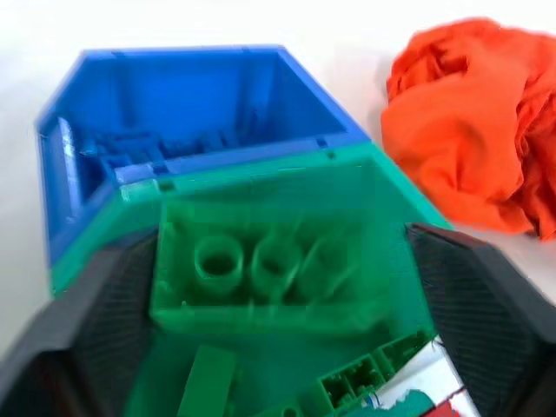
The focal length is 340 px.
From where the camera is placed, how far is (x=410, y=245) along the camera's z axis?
0.100 meters

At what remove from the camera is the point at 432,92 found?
0.278 meters

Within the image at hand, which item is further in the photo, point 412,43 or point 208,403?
point 412,43

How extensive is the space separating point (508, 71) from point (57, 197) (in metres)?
0.312

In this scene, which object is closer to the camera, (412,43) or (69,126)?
(69,126)

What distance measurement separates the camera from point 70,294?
6.0cm

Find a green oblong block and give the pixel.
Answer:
(268, 277)

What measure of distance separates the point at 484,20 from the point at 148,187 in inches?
13.87

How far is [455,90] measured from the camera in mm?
264

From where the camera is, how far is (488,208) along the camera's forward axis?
0.845 feet

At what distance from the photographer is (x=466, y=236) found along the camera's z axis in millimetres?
81

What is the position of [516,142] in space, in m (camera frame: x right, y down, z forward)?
(0.196, -0.052, 0.274)

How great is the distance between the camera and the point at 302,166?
0.150 meters

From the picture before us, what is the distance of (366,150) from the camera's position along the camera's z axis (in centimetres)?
17.4

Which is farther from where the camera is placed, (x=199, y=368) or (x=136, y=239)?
(x=199, y=368)

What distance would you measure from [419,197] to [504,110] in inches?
5.60

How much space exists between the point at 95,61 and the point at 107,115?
0.114ft

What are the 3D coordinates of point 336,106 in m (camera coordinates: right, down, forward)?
(0.038, -0.061, 0.206)
